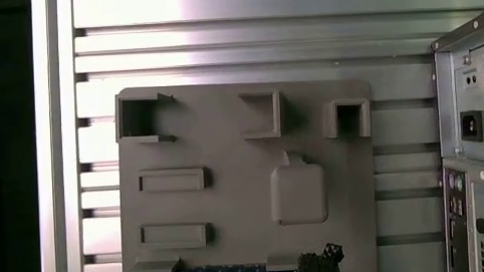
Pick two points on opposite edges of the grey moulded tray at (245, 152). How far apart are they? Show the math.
Actual span ≈ 21.6 cm
Edge pixels: (120, 210), (374, 199)
Span in pixels = √((374 - 120)² + (210 - 199)²) = 254 px
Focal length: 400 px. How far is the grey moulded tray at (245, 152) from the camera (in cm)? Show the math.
Distance = focal length · actual span / span in pixels = 400 · 21.6 / 254 = 34.0 cm
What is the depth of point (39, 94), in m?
0.34
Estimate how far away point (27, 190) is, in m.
1.12
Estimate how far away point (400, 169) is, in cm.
35.1
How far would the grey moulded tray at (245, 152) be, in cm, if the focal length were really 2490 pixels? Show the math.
Distance = focal length · actual span / span in pixels = 2490 · 21.6 / 254 = 211.7 cm
